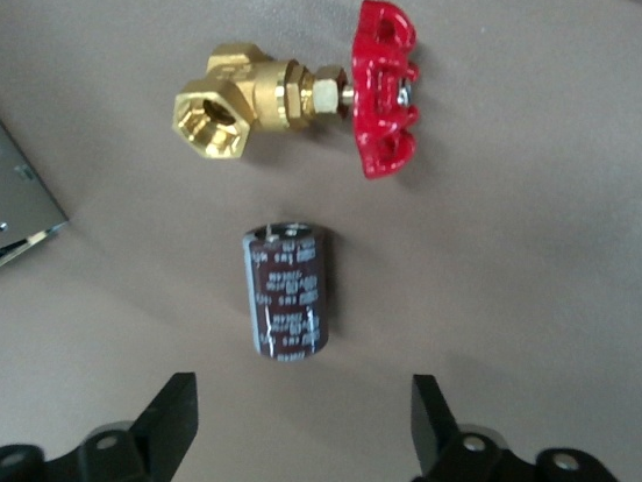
Give me the direct distance from the point at 437,304 to the capacitor near 287,290. Give it in mm. Write numbers in words.
sixty-three millimetres
Give me the direct distance from the point at 468,66 to the point at 289,134. Give it in mm. Write numbers in words.
sixty-nine millimetres
Give me the direct distance from the point at 225,51 to the point at 404,303. Give it in mm. Write numbers in words.
one hundred seventeen millimetres
Give me the direct distance from the point at 272,383 to the point at 162,275. Give it in mm. Write numbers in words.
seventy millimetres
Estimate how far from the lens the capacitor near 287,290 is. Give it in mm. Write numbers in words.
one hundred sixty-four millimetres
Which one is farther, camera-wise: the point at 289,134 or the point at 272,383?
the point at 272,383
Is it the case that the point at 468,66 is closer to the camera than the point at 404,303? Answer yes or no.
yes
Taking 300 millimetres as the threshold, is the point at 225,51 beyond it from the camera? Answer yes or no.
no
